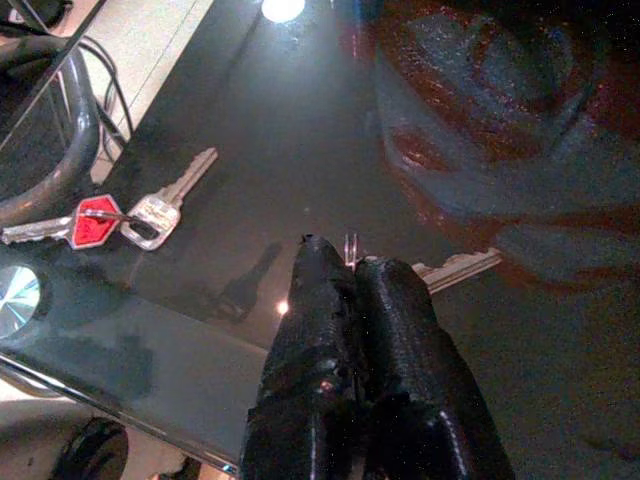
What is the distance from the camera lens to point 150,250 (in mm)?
166

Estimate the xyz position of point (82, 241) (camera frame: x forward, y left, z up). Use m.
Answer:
(0.150, 0.088, -0.003)

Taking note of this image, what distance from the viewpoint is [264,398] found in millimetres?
62

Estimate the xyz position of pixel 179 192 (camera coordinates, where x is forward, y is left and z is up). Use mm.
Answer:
(173, 59, 18)

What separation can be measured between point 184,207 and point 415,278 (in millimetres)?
118

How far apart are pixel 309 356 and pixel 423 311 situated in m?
0.024

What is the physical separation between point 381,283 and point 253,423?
3.3 cm

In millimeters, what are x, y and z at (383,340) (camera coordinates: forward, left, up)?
(65, -10, -17)

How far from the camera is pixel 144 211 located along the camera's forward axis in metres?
0.167

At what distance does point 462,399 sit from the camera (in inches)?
2.30

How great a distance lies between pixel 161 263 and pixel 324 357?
0.403ft

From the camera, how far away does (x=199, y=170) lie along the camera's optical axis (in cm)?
17.6

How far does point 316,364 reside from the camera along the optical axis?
56mm

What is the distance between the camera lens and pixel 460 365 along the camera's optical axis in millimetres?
65

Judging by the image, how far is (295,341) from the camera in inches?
2.47

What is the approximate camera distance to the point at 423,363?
6.1cm
